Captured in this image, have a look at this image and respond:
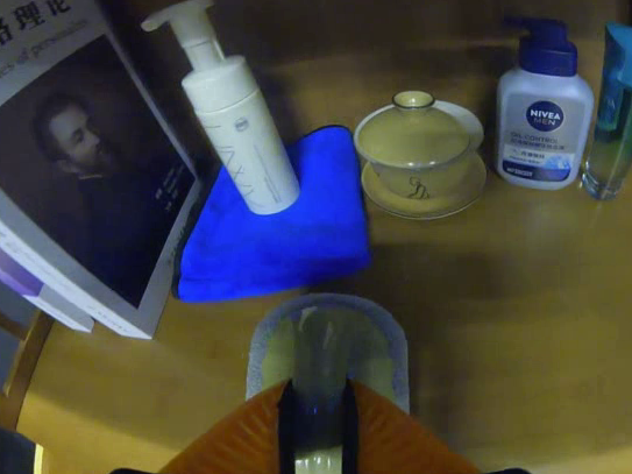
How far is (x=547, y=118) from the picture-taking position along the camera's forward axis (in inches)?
7.30

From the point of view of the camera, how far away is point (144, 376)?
231 mm

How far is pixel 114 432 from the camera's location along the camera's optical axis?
0.204m

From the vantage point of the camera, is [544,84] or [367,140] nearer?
[544,84]

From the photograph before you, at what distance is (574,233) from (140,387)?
1.044 feet

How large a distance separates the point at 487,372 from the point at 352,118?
0.247 meters

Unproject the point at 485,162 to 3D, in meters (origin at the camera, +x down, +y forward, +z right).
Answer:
(-0.066, 0.271, 0.132)

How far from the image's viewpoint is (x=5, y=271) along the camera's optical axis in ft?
0.649

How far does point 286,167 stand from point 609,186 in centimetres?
23.3

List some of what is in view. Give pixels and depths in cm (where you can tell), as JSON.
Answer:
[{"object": "clear glass", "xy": [326, 347]}, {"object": "wooden countertop", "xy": [563, 347], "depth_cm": 17.0}, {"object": "white pump bottle", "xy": [234, 114], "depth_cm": 22.3}]

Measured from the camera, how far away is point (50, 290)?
0.233 m

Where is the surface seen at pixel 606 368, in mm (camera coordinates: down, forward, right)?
(84, 152, 159)

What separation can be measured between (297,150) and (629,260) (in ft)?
0.905

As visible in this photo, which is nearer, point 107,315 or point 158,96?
point 107,315

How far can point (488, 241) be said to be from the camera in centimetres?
23.0

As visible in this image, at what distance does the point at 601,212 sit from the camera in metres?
0.214

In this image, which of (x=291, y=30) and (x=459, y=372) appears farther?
(x=291, y=30)

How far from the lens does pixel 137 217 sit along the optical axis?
0.826 feet
